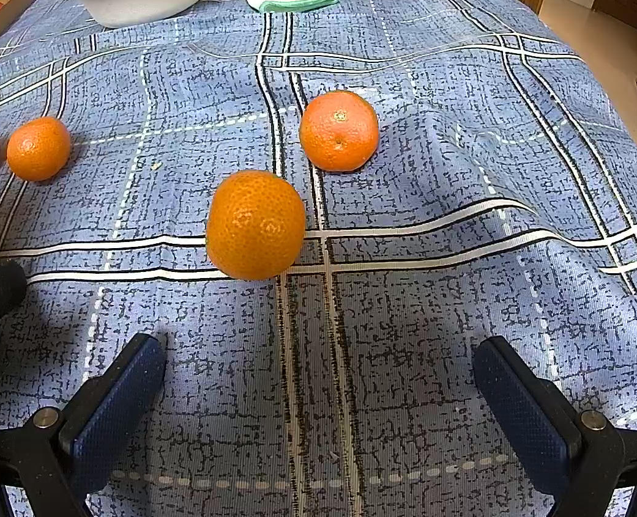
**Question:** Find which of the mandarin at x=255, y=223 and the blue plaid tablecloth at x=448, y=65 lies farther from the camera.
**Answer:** blue plaid tablecloth

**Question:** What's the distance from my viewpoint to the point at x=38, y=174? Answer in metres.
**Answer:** 0.144

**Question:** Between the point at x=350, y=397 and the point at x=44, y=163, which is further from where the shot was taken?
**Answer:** point at x=44, y=163

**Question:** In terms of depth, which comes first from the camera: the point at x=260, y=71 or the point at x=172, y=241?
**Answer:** point at x=172, y=241

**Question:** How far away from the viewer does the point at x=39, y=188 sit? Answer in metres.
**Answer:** 0.154

